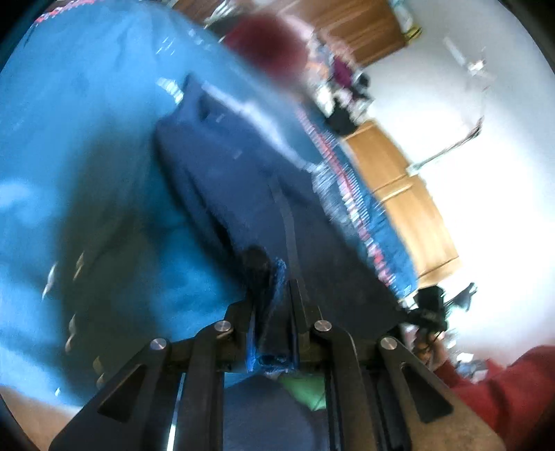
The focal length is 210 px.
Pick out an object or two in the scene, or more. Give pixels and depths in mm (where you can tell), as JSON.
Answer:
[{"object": "navy garment", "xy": [222, 180]}, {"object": "wooden wardrobe", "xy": [409, 205], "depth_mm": 1312}, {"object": "red sleeve", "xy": [502, 381]}, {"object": "blue bedspread", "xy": [69, 115]}]

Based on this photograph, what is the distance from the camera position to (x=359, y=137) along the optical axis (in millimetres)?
1713

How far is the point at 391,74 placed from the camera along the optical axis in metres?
1.657

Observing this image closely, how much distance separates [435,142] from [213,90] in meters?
1.754

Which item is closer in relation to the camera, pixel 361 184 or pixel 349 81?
pixel 361 184

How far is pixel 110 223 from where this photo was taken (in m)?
0.151

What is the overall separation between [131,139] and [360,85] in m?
2.378

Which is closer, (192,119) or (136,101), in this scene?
(136,101)

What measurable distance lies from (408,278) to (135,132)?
115.6cm

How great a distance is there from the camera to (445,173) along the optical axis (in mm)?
1221

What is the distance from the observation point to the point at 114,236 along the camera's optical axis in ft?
0.495

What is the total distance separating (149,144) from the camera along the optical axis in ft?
0.721

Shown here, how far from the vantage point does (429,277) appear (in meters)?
1.115

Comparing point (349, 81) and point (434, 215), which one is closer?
point (434, 215)

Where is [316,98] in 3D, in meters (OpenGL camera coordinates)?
(0.345, 1.132, -1.558)

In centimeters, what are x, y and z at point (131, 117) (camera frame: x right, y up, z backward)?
(-19.1, 14.9, -20.4)

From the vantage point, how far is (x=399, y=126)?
1.535m

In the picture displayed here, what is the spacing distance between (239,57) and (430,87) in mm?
1862
